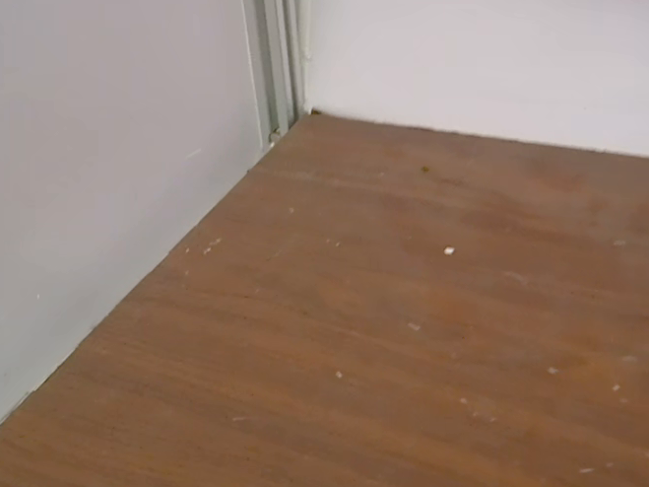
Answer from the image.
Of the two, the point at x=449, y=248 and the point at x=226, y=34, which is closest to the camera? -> The point at x=449, y=248 is the nearer one.
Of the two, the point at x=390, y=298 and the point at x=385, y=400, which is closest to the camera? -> The point at x=385, y=400 is the nearer one.
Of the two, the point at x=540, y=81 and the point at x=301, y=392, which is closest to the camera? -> The point at x=301, y=392 is the nearer one.
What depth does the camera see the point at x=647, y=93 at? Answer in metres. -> The camera is 0.48 metres from the point at x=647, y=93.
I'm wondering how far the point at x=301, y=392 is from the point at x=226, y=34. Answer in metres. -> Around 0.29 metres.
